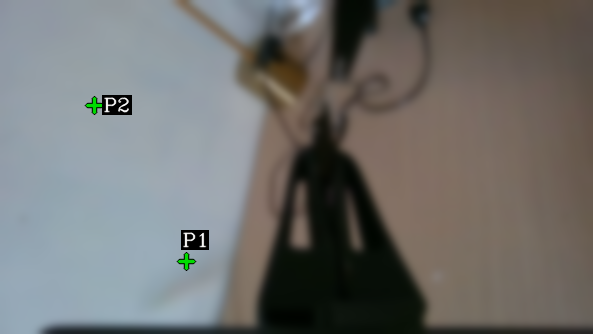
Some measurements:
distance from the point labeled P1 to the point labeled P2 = 28.5 centimetres.
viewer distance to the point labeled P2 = 44.6 centimetres.
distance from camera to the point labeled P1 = 51.7 centimetres.
